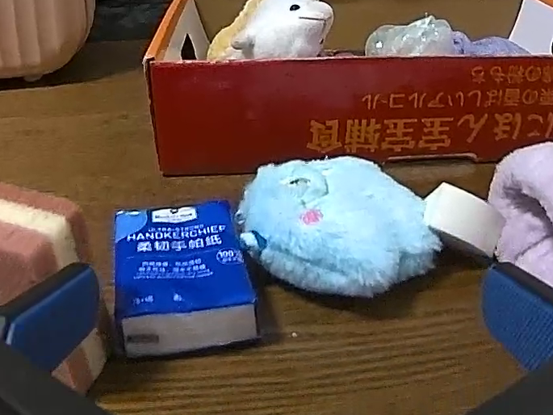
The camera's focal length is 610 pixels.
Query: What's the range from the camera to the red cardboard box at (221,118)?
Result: 333 mm.
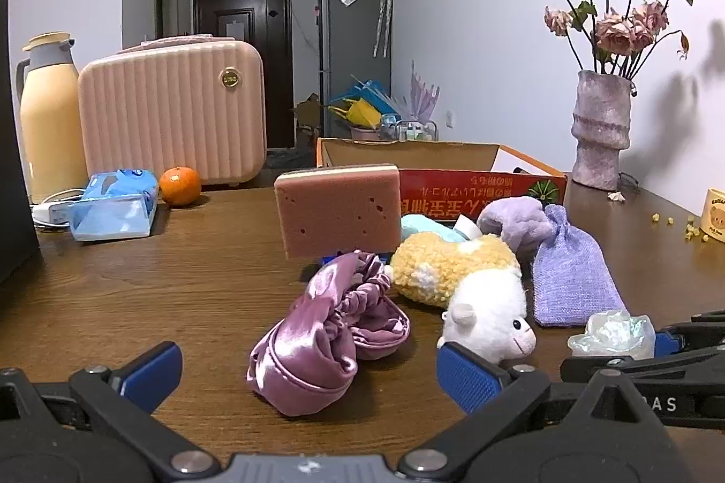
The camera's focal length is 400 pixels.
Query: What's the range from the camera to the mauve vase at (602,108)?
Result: 595 mm.
